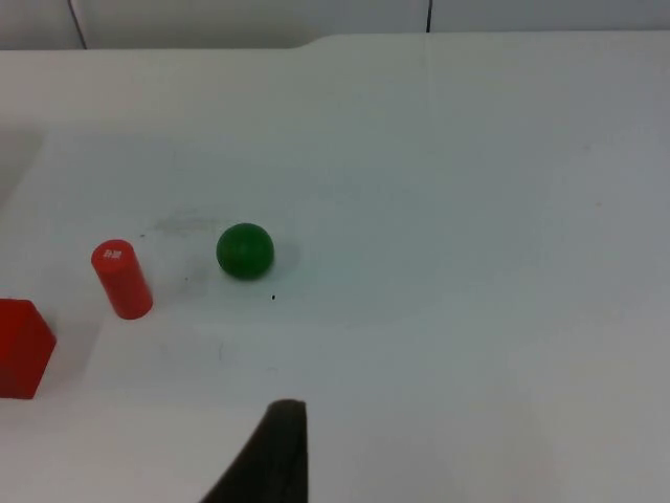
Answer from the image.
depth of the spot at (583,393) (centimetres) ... 43.0
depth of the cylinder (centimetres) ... 43.8
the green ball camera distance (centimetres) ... 47.3
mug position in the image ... Not in this picture.
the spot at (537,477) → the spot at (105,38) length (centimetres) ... 64.9
